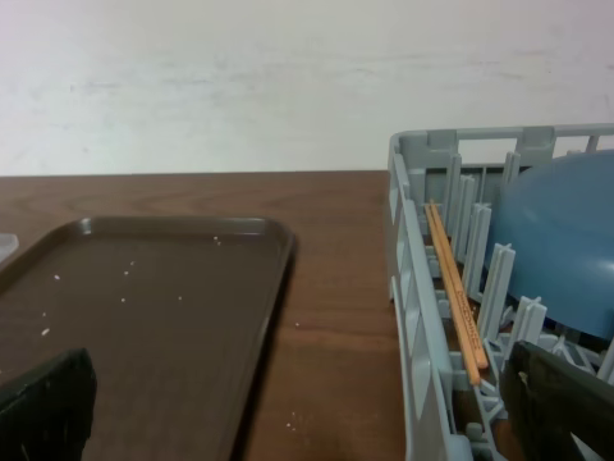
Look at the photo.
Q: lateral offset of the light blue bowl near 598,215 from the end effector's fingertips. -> 20.1 cm right.
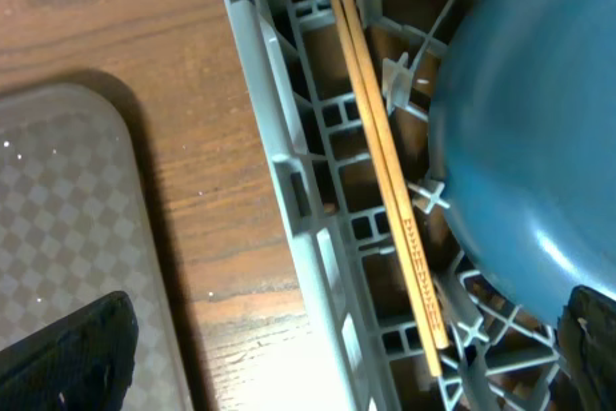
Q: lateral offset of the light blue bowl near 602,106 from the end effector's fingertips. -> 9.4 cm right.
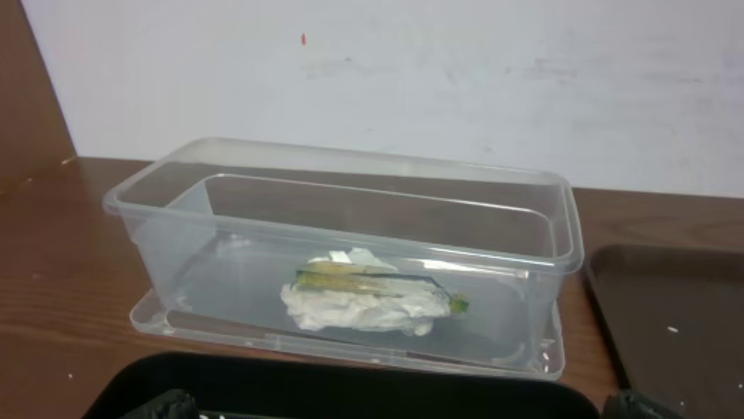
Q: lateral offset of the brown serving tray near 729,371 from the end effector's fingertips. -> 23.2 cm right.
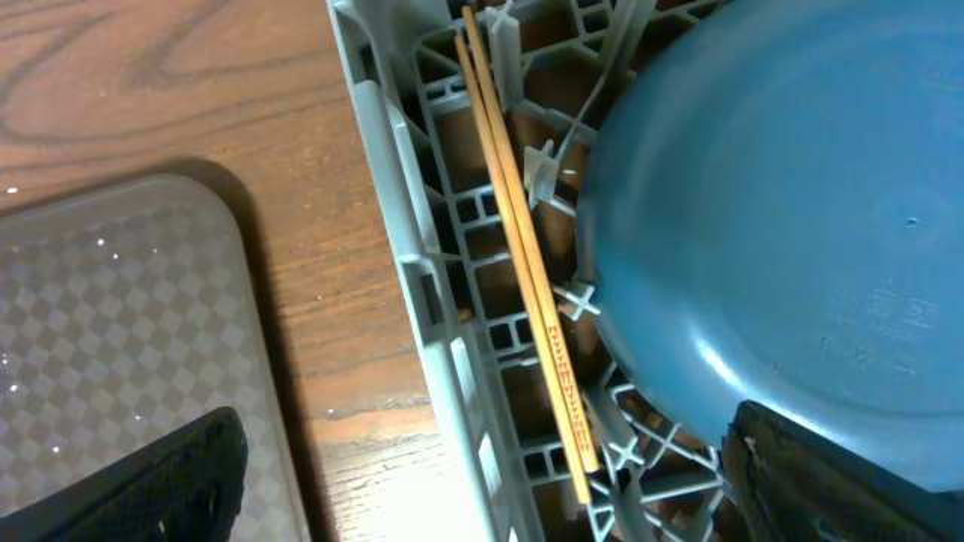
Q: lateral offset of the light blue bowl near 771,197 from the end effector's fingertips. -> 9.5 cm right.
